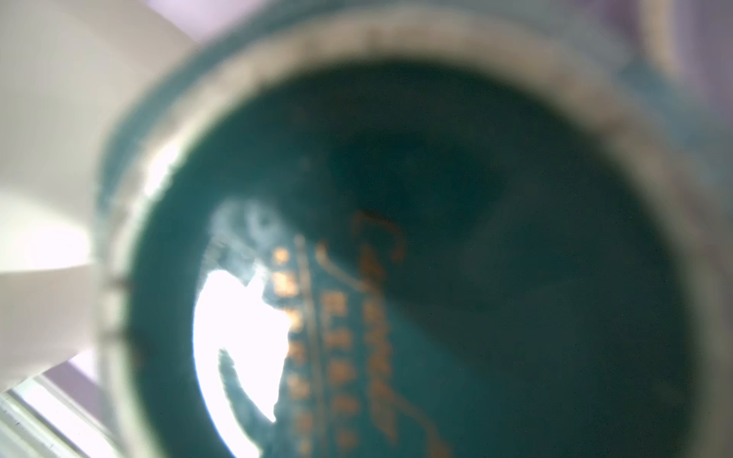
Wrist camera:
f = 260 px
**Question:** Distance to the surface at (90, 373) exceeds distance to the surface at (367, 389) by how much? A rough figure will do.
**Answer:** 82 mm

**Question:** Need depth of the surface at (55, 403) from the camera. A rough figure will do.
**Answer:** 181 mm

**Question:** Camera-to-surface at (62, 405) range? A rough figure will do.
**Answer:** 181 mm

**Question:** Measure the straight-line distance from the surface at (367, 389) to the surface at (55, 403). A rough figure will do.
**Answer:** 244 mm

